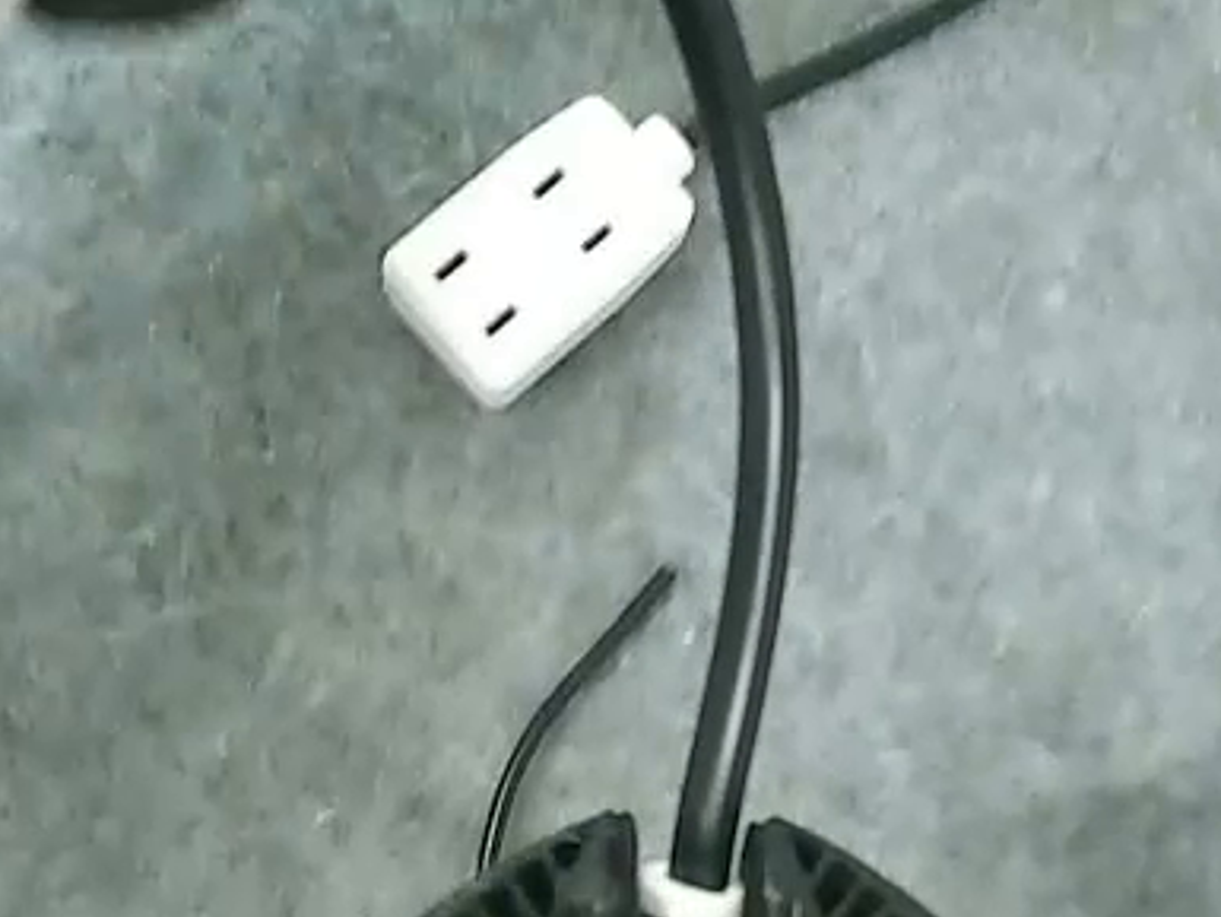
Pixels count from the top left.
breadth of the outlet socket:
3.4 cm.
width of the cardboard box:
Not in frame.
